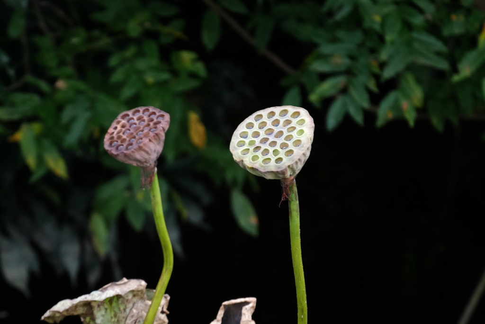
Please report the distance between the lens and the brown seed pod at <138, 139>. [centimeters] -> Around 104.7 centimeters.
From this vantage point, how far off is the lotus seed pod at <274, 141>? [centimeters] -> Around 103.2 centimeters.
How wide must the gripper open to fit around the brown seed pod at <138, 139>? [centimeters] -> Around 9.9 centimeters.
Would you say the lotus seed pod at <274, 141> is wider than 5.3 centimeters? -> Yes.
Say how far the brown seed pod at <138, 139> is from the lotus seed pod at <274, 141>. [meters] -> Around 0.165 meters.
